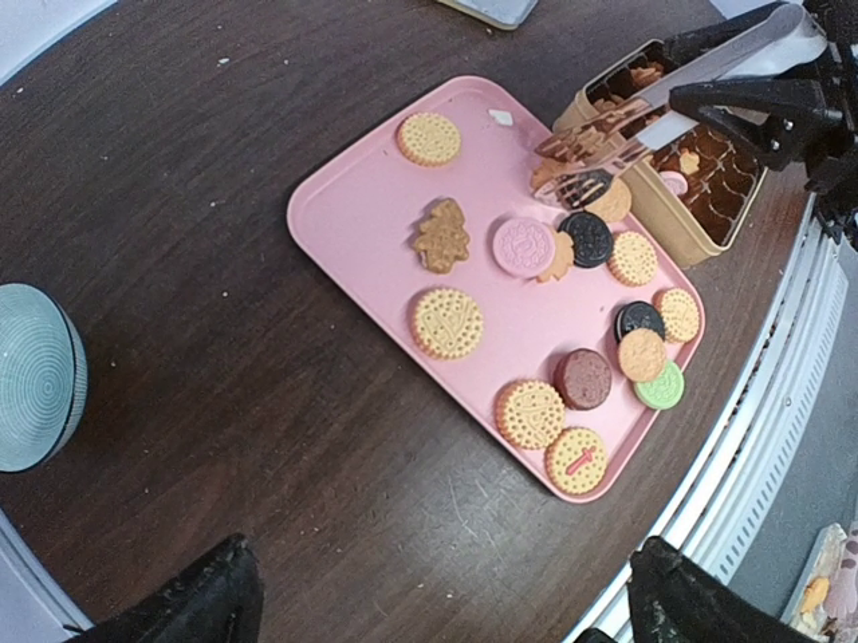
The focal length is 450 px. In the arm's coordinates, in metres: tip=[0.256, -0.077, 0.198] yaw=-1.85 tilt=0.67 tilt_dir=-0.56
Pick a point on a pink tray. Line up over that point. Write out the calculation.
Pink tray: pixel (353, 217)
Spot straight below the gripper: (378, 481)
Gap right in the image ≈ -0.024 m
Gap up in the image ≈ 0.176 m
Image right, in the arm's axes = (cos(yaw), sin(yaw)) = (cos(-1.85), sin(-1.85)) = (-0.276, -0.961)
Image up, in the arm's axes = (-sin(yaw), cos(yaw)) = (0.961, -0.276)
Move = gap right * image right + gap up * image up = -0.024 * (-0.276, -0.961) + 0.176 * (0.961, -0.276) = (0.176, -0.026) m
Goal = tip + move = (0.256, -0.077) + (0.176, -0.026) = (0.432, -0.103) m
Distance to move = sqrt(0.176^2 + (-0.026)^2) = 0.178 m
Lined up before the move (within 0.02 m)? 0.178 >= 0.02, so no
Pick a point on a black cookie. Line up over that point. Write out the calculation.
Black cookie: pixel (591, 235)
Spot straight below the gripper: (378, 481)
Gap right in the image ≈ 0.158 m
Gap up in the image ≈ 0.183 m
Image right, in the arm's axes = (cos(yaw), sin(yaw)) = (cos(-1.85), sin(-1.85)) = (-0.276, -0.961)
Image up, in the arm's axes = (-sin(yaw), cos(yaw)) = (0.961, -0.276)
Move = gap right * image right + gap up * image up = 0.158 * (-0.276, -0.961) + 0.183 * (0.961, -0.276) = (0.132, -0.202) m
Goal = tip + move = (0.256, -0.077) + (0.132, -0.202) = (0.388, -0.279) m
Distance to move = sqrt(0.132^2 + (-0.202)^2) = 0.241 m
Lined up before the move (within 0.02 m)? 0.241 >= 0.02, so no
